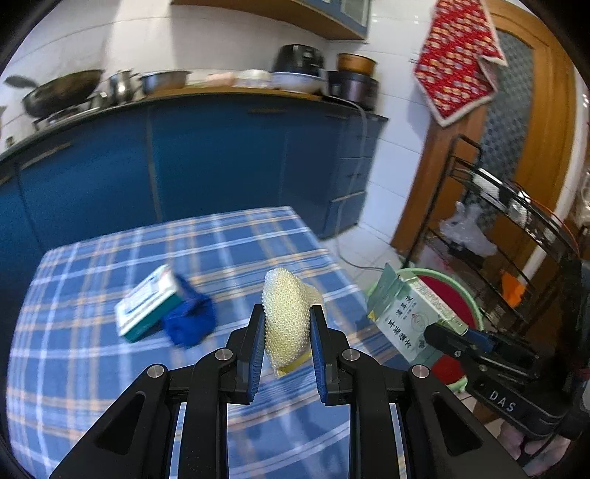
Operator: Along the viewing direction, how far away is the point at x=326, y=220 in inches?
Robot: 49.4 inches or so.
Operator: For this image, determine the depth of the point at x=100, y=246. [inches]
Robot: Roughly 12.3 inches from the viewpoint.
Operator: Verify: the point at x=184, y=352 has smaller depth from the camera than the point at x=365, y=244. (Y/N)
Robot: Y
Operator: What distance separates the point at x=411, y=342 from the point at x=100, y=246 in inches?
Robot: About 19.3 inches.
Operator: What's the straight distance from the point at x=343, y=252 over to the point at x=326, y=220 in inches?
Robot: That's roughly 8.4 inches.
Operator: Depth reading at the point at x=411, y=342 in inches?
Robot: The depth is 6.9 inches.
